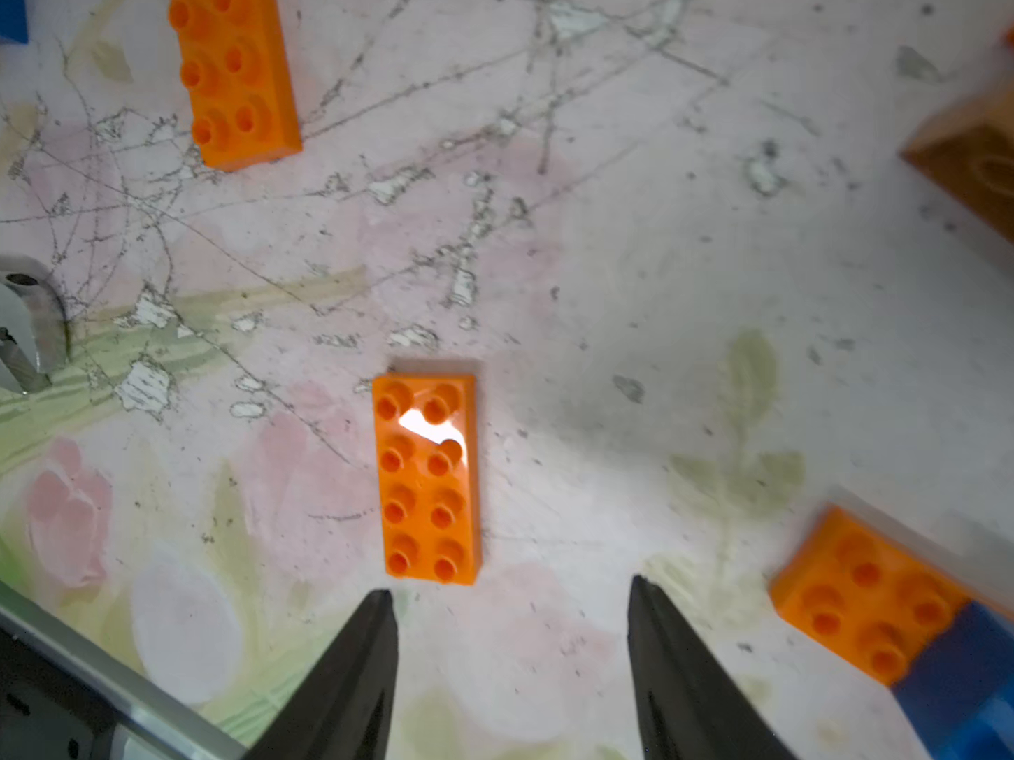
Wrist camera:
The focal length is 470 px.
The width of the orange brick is 1.3 in.
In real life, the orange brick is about 2.6 in long.
